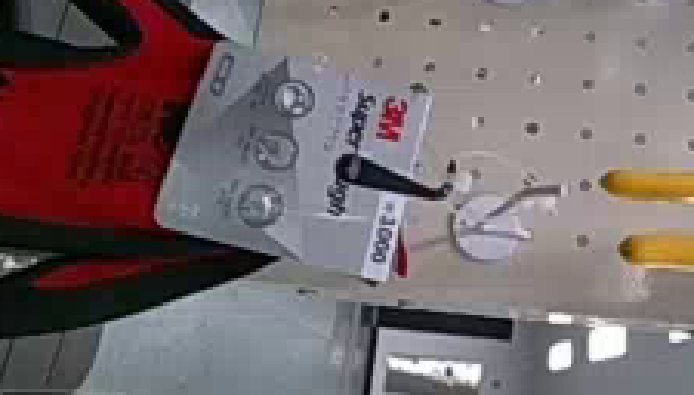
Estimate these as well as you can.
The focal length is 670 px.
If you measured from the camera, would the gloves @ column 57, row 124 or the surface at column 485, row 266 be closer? gloves @ column 57, row 124
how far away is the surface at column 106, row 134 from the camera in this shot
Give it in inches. 10.1
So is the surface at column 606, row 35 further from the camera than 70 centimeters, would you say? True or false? false
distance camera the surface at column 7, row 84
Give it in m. 0.260
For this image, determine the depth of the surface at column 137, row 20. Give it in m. 0.267
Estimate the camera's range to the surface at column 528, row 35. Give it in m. 0.356
